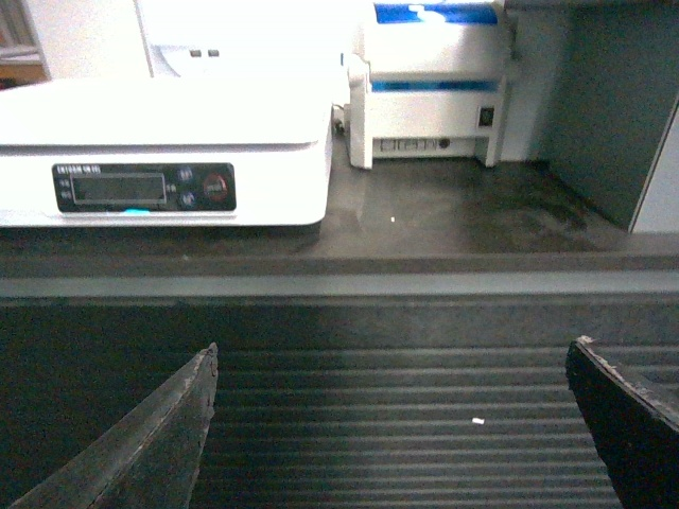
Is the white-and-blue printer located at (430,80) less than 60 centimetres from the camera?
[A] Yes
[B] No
A

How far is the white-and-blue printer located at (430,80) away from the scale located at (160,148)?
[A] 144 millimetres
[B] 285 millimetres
B

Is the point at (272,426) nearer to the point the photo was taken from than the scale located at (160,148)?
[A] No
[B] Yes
A

